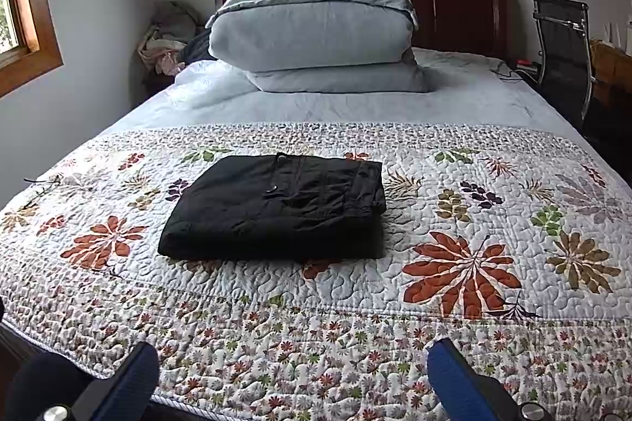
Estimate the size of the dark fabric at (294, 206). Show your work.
Actual span: about 32.1 cm
Opposite edges: (176, 206), (386, 207)
Span in the image = sqrt((386 - 176)^2 + (207 - 206)^2) = 210 px
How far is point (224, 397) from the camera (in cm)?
34.4
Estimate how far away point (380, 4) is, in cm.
89.2
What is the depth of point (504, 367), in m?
0.296
